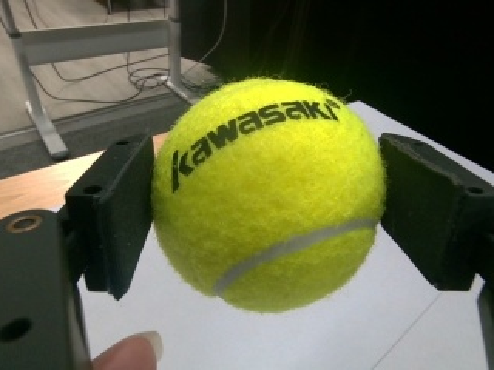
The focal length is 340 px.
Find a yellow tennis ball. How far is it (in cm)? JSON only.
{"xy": [267, 191], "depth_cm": 6.5}
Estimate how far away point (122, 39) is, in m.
1.672
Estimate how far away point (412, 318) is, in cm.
29.7
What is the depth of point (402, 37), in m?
1.209
